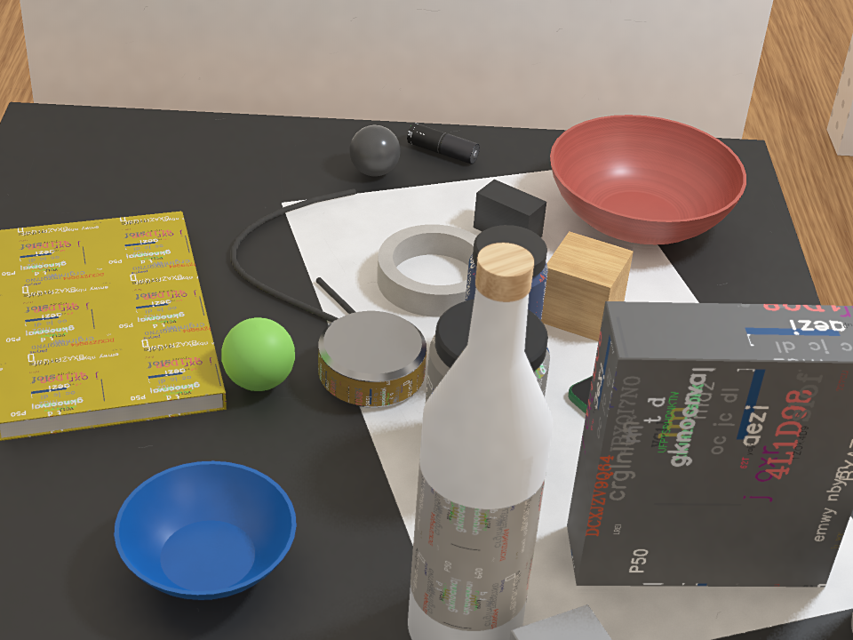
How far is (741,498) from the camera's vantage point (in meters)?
0.92

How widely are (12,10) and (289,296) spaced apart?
2020mm

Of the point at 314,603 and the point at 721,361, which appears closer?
the point at 721,361

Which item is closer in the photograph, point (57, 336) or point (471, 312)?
point (471, 312)

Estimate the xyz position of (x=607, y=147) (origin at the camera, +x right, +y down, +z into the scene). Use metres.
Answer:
(0.174, -0.166, 1.355)

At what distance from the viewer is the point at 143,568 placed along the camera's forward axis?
3.078 ft

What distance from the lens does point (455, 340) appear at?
3.208ft

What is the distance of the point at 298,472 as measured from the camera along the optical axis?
103.8 centimetres

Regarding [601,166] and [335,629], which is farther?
[601,166]

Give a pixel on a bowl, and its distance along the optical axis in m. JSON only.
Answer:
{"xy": [205, 529], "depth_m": 0.984}

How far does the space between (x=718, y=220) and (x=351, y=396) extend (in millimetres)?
382

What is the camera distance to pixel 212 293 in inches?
47.10

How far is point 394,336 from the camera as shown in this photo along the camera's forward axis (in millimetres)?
1110

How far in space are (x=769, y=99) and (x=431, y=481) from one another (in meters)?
2.20

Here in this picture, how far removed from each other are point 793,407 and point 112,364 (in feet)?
1.71

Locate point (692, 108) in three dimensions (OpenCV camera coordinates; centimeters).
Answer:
(29.4, -23.4, 155.8)

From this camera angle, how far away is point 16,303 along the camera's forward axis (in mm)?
1144

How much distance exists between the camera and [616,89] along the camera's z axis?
5.065 ft

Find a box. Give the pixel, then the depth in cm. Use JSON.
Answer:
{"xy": [715, 446], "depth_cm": 88.8}
